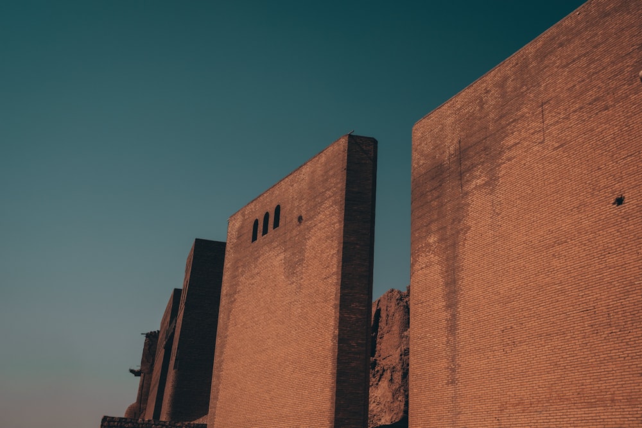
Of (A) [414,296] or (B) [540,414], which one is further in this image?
(A) [414,296]

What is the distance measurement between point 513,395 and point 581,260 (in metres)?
2.14

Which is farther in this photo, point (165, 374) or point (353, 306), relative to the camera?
point (165, 374)

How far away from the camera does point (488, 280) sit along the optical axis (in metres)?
10.5

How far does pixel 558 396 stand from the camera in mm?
8867

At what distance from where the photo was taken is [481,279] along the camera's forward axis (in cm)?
1058

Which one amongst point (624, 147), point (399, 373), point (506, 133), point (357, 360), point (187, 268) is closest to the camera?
point (624, 147)

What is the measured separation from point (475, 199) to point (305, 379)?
16.8 feet

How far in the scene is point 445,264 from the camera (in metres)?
11.4

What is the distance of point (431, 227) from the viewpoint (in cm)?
1191

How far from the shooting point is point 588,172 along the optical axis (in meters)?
9.30

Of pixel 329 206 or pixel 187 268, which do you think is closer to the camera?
pixel 329 206

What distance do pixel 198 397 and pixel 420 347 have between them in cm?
1185

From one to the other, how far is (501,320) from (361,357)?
12.1 ft

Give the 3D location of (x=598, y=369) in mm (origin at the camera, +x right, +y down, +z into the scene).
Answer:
(3479, 1951, 8477)

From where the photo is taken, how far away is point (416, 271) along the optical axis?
472 inches

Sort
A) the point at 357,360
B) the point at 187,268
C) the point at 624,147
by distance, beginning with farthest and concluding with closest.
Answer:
the point at 187,268
the point at 357,360
the point at 624,147

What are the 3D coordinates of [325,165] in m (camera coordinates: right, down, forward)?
(0.11, -1.06, 14.85)

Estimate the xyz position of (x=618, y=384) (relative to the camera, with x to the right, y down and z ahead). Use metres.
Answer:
(3.62, 2.07, 8.21)

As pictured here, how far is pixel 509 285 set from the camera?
10.0 metres

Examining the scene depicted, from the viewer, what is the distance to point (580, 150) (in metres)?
9.50

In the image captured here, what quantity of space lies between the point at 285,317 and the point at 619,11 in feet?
29.3

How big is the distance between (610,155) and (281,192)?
8.91 m
